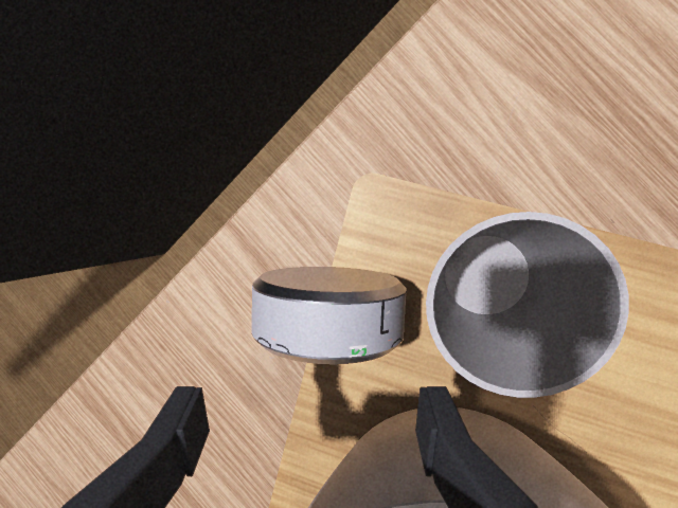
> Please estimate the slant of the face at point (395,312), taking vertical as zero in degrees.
~25 deg
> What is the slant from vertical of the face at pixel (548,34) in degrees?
~90 deg
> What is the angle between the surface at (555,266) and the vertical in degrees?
~8 deg
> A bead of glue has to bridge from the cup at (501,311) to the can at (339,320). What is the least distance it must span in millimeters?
~14mm
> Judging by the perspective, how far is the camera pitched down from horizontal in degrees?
~78 deg
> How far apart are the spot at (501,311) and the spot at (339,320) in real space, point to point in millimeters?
~118mm
